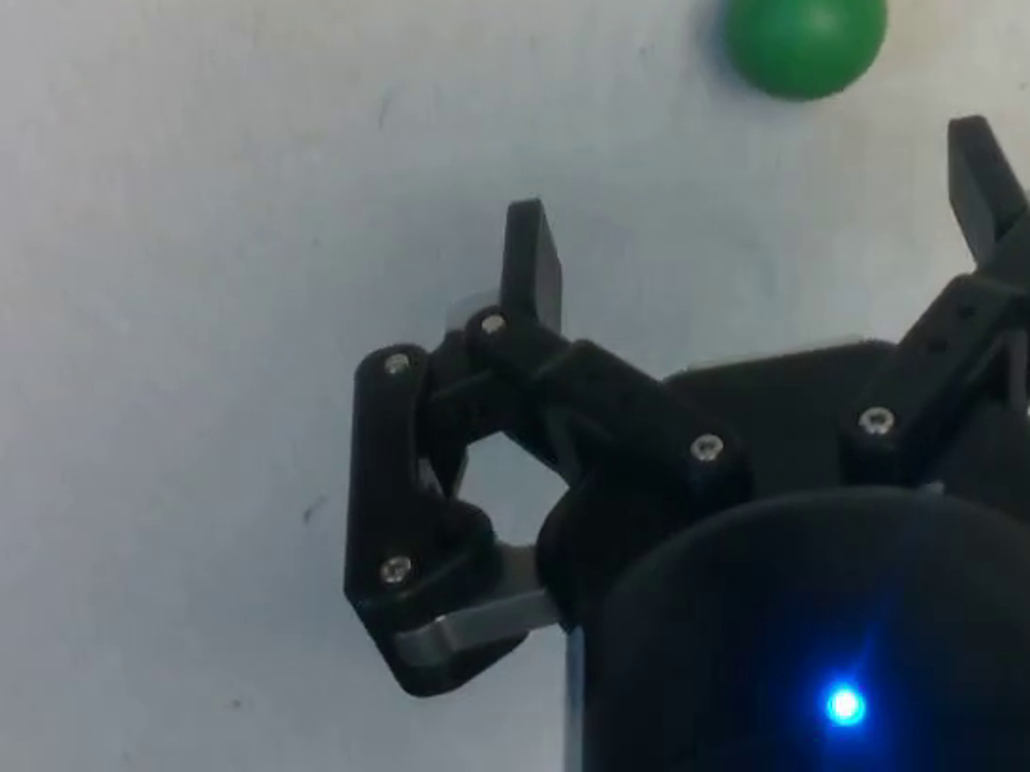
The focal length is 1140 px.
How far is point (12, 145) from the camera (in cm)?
36.4
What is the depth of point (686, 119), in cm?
35.5
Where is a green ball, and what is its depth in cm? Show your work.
Position in the image: (804, 23)
Edges: (725, 17), (885, 17)
Apparent span = 885 − 725 = 160 px
Physical span ≈ 4.2 cm
Depth = focal length × physical span ÷ apparent span = 1140 × 4.2 ÷ 160 = 29.9 cm
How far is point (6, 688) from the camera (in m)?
0.52
